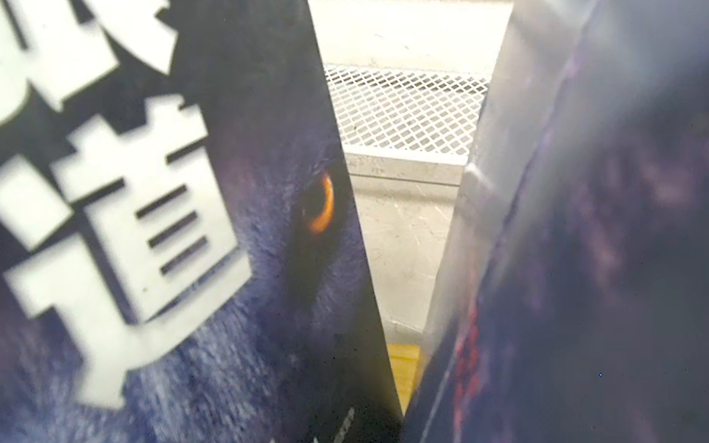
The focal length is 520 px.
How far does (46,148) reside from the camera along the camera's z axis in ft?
0.31

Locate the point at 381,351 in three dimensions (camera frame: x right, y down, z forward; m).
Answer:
(0.011, 0.045, 0.191)

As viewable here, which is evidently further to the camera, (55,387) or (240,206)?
(240,206)

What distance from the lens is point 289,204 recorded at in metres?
0.15

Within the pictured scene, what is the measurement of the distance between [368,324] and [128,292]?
0.307 ft

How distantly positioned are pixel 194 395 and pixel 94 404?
0.02 meters

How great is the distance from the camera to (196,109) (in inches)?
4.72

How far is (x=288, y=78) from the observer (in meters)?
0.15

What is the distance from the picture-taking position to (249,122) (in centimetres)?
13.4

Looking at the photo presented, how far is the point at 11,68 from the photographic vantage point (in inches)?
3.54

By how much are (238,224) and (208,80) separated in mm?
32

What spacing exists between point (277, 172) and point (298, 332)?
42 millimetres

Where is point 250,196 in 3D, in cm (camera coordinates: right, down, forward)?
(-2.5, -0.6, 13.4)

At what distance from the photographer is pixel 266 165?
5.47 inches

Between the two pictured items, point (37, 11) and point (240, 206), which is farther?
point (240, 206)

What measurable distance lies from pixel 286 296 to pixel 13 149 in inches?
2.83

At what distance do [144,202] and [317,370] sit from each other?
2.81 inches

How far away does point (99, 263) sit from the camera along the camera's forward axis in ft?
0.33

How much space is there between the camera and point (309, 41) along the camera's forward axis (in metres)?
0.15

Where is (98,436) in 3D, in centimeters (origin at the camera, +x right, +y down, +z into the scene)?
(-4.5, 3.6, 9.8)
